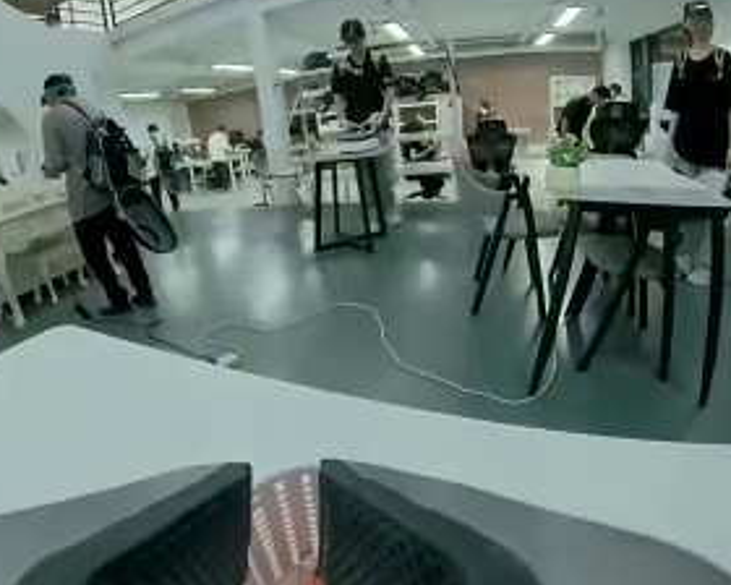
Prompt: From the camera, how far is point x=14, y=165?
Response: About 86.0 inches.

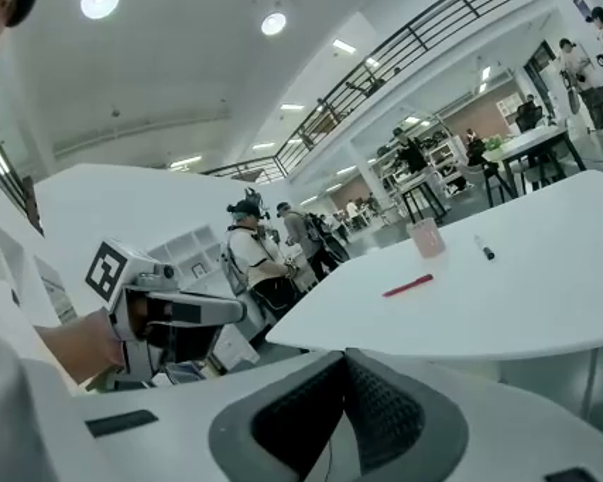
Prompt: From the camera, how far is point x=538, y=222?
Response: About 12.3 inches.

